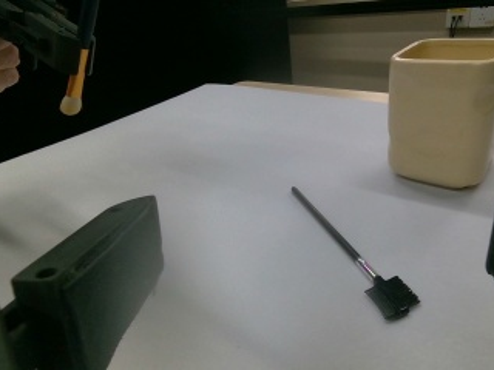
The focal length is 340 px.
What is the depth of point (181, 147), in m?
0.452
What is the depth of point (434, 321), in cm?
18.9
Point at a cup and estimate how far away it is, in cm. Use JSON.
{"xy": [446, 71], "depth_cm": 23.9}
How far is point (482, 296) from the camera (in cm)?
19.9
